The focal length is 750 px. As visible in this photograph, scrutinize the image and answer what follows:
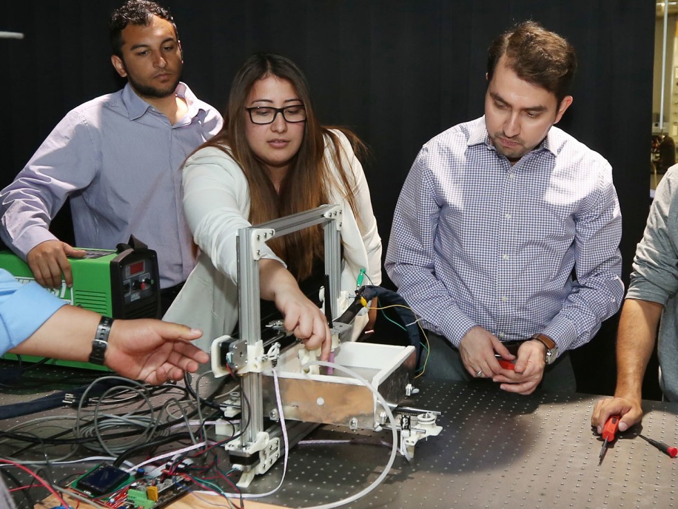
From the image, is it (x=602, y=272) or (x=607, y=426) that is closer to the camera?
(x=607, y=426)

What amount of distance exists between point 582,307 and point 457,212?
0.41 meters

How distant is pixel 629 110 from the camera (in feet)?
8.90

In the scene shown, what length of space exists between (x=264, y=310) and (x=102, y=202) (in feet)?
4.06

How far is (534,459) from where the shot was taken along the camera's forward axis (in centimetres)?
140

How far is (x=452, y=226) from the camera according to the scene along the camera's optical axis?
2.01 meters

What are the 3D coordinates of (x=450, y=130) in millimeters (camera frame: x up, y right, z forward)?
(349, 315, 2102)

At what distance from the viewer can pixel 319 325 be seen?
4.38 feet

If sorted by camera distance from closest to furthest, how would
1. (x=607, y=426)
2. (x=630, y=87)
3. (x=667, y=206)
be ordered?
(x=607, y=426), (x=667, y=206), (x=630, y=87)

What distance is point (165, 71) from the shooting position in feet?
8.93

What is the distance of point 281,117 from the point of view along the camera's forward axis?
185cm

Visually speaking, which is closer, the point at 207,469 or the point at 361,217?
the point at 207,469

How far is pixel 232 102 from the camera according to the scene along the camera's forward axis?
187 centimetres

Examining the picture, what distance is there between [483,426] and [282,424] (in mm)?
451

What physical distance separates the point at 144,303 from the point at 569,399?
1.06 meters

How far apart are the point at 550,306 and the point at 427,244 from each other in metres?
0.37

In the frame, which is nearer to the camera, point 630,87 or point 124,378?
point 124,378

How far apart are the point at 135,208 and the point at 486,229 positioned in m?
1.30

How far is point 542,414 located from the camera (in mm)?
1598

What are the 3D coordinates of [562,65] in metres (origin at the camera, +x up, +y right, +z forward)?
(0.46, 0.55, 1.83)

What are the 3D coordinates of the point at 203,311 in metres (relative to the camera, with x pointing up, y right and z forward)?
(-0.14, -0.34, 1.85)

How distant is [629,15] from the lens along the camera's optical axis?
8.74ft

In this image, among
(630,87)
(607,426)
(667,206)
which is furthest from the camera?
(630,87)
